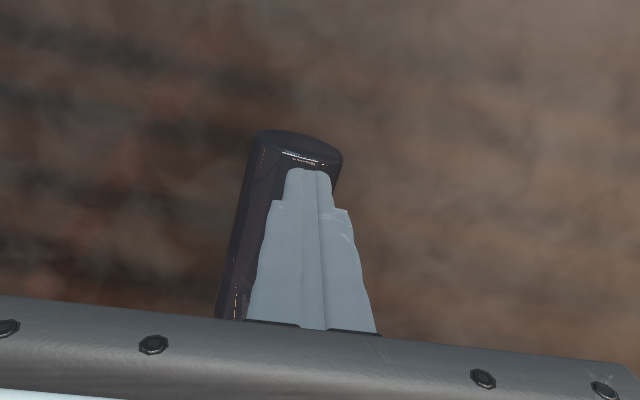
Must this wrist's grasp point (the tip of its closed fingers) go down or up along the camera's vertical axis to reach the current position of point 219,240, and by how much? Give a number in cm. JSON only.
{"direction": "down", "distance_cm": 3.2}

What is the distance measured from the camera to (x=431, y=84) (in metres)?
0.24

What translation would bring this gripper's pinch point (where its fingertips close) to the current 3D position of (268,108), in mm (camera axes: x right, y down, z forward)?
(-24, -51, 37)

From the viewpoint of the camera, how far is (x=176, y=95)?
0.806 ft

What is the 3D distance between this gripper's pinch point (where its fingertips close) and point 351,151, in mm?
57

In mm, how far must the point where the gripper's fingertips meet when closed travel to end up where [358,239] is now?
76

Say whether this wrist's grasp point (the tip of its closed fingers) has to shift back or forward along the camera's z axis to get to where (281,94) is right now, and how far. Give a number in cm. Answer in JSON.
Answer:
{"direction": "forward", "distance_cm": 3.5}

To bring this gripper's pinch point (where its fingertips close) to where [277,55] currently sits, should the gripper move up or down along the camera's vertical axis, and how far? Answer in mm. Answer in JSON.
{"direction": "up", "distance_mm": 80}

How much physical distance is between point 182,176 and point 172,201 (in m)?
0.02

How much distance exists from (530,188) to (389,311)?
123mm

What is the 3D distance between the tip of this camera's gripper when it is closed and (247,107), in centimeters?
7.4

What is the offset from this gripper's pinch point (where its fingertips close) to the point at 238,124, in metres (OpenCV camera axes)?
(-0.043, -0.042, 0.041)

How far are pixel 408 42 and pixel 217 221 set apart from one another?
0.534 ft

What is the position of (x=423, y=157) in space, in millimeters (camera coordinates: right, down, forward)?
(64, -26, 250)

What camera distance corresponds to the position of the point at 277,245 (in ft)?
0.42

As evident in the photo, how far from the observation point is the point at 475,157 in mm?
249

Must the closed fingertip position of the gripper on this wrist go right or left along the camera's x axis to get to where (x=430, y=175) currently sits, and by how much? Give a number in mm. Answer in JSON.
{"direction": "right", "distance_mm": 77}

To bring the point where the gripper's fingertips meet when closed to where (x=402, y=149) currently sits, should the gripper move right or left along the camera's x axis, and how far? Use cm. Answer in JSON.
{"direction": "right", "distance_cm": 5.8}

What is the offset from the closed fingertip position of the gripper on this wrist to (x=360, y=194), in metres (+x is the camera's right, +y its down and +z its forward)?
(0.033, 0.001, 0.051)

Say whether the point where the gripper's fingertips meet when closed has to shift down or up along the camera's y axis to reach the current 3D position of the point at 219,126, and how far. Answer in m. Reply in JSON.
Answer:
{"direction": "up", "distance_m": 0.041}
